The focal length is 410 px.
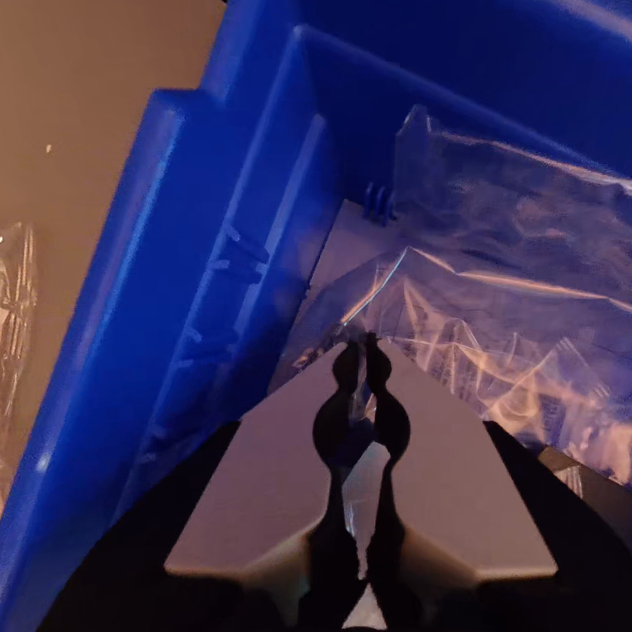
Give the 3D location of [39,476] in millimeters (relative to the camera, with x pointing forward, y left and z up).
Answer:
(66, 43, -26)

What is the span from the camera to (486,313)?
0.153m

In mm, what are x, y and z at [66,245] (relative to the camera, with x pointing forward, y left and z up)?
(180, 95, 24)

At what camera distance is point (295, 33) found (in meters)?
0.090

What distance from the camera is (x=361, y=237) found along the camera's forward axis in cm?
16.1

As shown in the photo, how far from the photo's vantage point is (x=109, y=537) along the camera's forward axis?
0.220 ft

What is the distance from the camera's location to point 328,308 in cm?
15.5

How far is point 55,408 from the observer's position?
0.217 ft

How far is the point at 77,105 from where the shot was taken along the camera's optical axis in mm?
180

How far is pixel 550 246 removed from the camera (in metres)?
0.117

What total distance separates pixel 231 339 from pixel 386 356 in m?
0.043

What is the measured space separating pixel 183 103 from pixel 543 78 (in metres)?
0.058

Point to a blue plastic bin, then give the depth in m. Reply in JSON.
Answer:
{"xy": [454, 54], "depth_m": 0.078}

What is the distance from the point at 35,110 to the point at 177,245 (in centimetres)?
14.5

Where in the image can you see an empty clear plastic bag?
(533,317)
